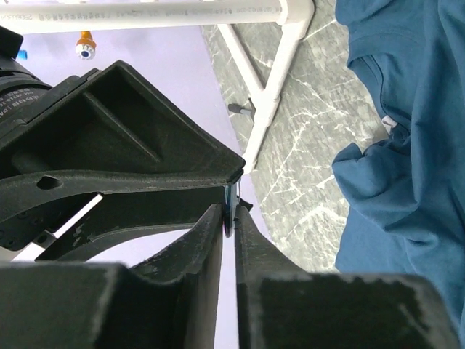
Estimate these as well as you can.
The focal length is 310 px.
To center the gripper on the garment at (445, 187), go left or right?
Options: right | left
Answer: right
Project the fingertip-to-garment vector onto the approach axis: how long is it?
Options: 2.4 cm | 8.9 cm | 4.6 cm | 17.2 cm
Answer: 8.9 cm
